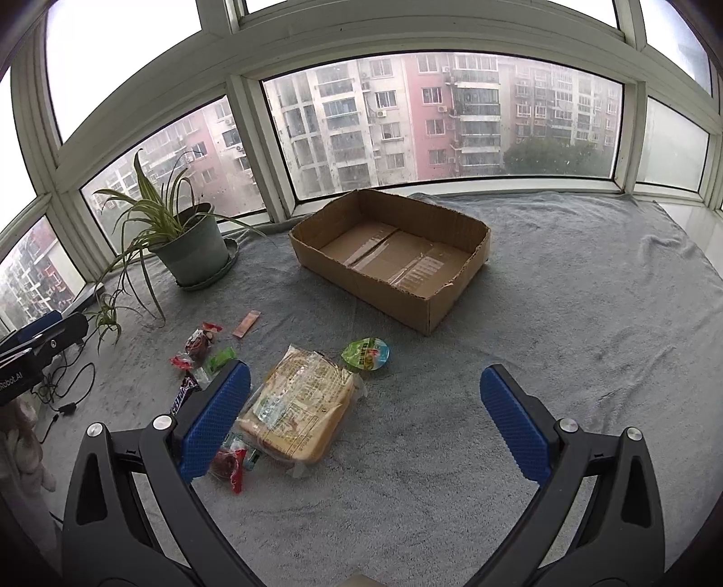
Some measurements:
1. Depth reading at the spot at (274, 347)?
~33.7 cm
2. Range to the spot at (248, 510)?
~18.7 cm
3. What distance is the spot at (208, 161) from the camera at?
~50.2 cm
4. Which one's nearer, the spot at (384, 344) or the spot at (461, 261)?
the spot at (384, 344)
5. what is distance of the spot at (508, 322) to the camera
~30.1 cm
